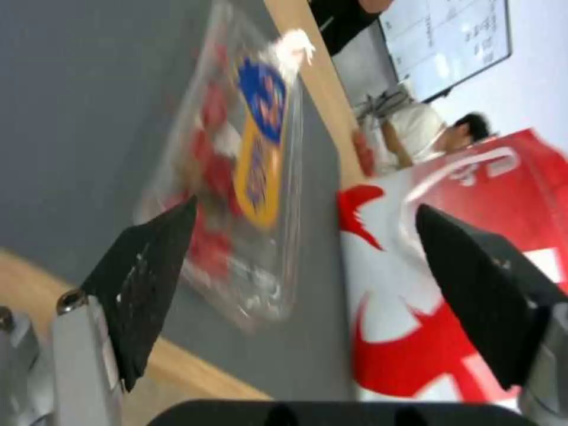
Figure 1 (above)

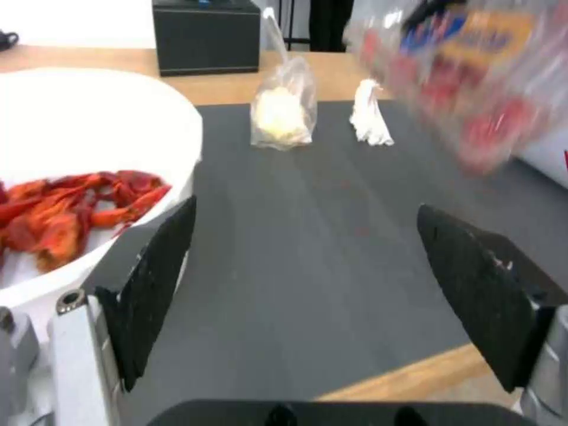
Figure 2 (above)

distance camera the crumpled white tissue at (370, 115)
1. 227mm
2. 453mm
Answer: 2
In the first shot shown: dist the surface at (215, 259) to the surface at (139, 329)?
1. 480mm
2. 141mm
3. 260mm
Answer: 2
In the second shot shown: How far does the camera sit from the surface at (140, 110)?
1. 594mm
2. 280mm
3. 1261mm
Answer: 2
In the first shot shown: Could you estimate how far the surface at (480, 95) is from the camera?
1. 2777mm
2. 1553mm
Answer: 1
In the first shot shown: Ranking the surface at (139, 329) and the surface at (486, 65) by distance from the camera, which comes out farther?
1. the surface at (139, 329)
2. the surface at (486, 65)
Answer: 2
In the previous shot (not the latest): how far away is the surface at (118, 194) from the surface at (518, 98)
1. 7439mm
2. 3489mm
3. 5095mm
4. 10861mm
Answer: 2
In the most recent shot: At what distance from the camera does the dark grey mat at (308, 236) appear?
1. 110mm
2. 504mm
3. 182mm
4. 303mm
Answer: 4
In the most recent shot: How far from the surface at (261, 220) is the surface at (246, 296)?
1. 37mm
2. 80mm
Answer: 2
